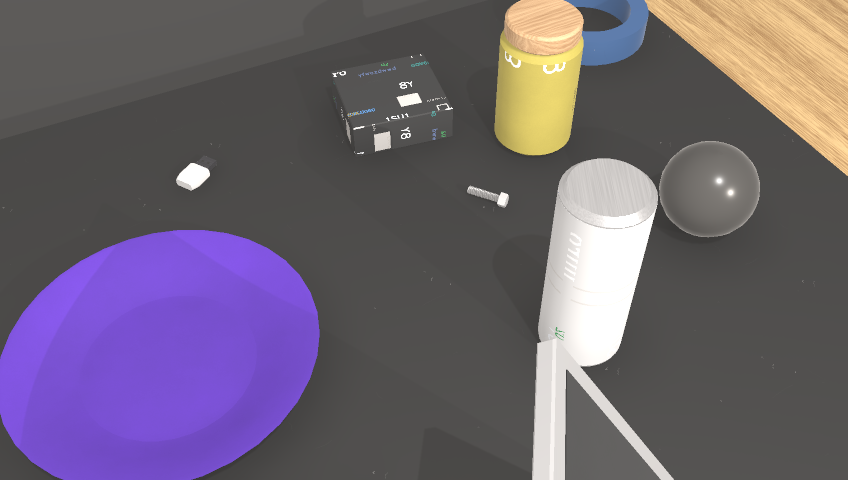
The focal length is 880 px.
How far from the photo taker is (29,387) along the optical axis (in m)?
0.524

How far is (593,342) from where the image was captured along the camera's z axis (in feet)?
1.727

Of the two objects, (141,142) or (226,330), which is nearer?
(226,330)

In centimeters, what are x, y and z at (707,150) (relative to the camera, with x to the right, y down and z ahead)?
(19.0, -6.0, 58.8)

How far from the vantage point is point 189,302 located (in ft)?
1.912

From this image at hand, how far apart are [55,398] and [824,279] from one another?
50.4 centimetres

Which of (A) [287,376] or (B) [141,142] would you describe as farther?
(B) [141,142]

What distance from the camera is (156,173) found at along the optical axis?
67.4 cm

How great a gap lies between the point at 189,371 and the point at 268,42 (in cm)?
42.0

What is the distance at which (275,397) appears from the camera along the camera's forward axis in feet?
1.700

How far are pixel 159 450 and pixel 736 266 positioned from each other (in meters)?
0.396

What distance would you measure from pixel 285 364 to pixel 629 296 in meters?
0.211

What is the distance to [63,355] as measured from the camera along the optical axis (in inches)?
21.61

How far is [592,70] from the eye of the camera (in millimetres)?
757

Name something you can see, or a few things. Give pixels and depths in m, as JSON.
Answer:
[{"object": "bolt", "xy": [490, 196], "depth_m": 0.645}, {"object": "ball", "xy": [709, 189], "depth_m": 0.577}]

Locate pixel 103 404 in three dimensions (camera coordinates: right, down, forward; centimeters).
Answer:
(-19.4, 10.0, 53.0)

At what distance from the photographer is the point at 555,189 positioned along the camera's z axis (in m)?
0.658

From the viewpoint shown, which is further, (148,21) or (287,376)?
(148,21)
